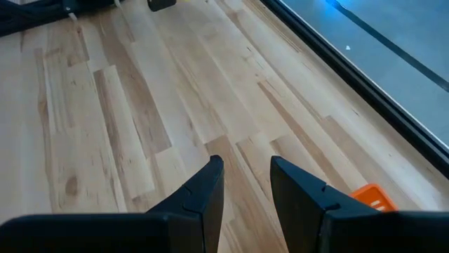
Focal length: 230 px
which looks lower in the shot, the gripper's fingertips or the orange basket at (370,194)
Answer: the orange basket at (370,194)
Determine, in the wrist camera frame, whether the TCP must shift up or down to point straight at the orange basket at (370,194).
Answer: down
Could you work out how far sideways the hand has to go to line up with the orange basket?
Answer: right 14.8 cm
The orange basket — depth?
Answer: around 25.4 cm
